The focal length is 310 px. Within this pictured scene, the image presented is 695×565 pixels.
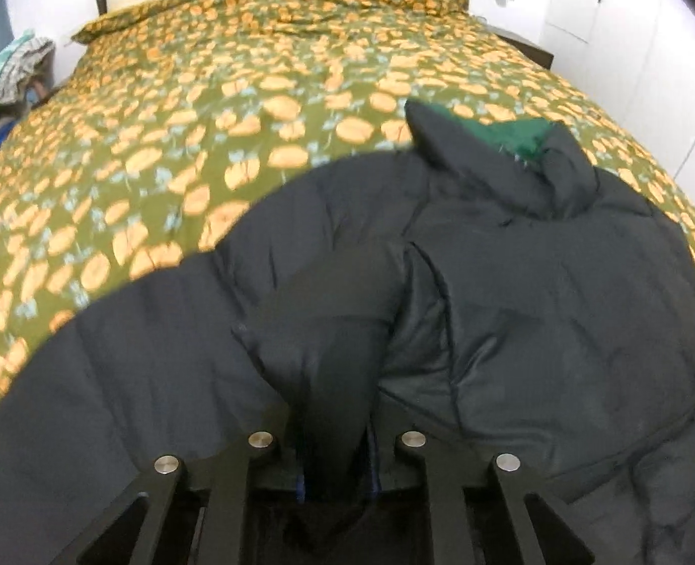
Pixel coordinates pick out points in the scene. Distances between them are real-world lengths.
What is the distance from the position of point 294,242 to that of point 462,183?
12.4 centimetres

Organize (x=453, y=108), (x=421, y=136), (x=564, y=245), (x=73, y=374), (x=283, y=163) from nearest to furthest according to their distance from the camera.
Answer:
(x=73, y=374) → (x=564, y=245) → (x=421, y=136) → (x=283, y=163) → (x=453, y=108)

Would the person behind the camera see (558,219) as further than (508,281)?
Yes

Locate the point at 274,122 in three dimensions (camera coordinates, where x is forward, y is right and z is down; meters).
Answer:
(0.284, -0.073, -0.166)

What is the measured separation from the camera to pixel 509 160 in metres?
0.213

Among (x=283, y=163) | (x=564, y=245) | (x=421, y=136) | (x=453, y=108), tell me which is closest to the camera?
(x=564, y=245)

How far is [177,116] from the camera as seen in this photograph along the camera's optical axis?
0.315 metres

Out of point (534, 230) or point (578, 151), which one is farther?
point (578, 151)

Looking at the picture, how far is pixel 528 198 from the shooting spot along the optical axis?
0.203m

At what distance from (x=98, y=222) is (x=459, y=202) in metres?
0.295

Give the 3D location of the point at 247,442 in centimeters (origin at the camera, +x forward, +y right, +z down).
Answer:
(7.1, -2.6, 4.2)

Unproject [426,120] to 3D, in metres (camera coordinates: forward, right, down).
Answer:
(0.215, 0.062, -0.127)

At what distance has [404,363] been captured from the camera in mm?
134

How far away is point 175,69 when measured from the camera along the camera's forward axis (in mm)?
469

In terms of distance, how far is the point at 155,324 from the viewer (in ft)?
0.461

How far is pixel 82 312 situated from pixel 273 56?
0.566 m

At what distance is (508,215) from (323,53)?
0.517 m

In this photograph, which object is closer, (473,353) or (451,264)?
(473,353)

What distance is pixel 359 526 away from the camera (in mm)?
89

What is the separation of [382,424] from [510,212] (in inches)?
7.11

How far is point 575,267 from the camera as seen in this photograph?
0.178m

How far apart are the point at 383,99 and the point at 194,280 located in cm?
29.3

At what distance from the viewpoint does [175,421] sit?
114mm
